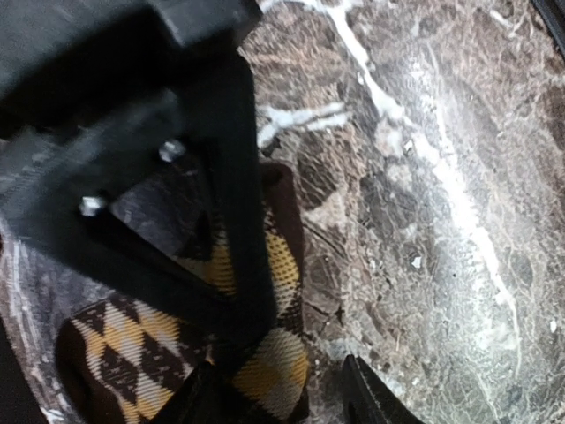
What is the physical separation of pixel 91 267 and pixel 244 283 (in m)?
0.041

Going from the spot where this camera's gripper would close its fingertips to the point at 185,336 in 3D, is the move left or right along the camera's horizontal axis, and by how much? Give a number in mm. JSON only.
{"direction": "left", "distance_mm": 38}

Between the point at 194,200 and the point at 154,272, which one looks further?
the point at 194,200

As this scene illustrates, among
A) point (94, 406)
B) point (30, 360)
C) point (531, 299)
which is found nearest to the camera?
point (531, 299)

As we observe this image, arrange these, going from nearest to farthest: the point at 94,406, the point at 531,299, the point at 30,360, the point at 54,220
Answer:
1. the point at 54,220
2. the point at 531,299
3. the point at 94,406
4. the point at 30,360

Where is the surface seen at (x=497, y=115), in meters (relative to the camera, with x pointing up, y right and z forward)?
(0.038, 0.085, 0.090)

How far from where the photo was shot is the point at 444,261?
96 mm

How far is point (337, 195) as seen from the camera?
10.7 centimetres

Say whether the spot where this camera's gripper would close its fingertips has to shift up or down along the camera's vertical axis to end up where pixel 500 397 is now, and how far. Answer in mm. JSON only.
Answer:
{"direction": "down", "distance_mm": 22}

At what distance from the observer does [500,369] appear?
8.6cm

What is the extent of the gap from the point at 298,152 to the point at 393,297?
0.208ft

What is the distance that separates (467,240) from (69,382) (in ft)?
0.652

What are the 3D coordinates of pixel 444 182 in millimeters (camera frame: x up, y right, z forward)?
(11, 60, 97)

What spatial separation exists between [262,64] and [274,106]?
21 mm

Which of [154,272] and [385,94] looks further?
[385,94]

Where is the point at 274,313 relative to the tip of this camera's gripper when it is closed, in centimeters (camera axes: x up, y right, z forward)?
(2.3, -0.3, -0.2)

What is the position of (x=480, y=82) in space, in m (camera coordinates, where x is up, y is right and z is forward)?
(0.051, 0.080, 0.092)

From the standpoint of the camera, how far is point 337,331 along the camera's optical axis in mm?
105

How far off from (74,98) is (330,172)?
8.5 centimetres

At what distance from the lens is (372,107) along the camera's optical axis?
104 millimetres

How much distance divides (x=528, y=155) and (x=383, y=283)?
0.076 m

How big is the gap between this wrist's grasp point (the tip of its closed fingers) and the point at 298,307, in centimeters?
2.4

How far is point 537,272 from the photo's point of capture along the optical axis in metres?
0.085

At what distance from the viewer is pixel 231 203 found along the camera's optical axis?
74 millimetres

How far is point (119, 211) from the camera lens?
0.438 ft

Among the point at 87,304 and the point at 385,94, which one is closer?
the point at 385,94

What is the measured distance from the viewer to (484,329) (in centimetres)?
9.0
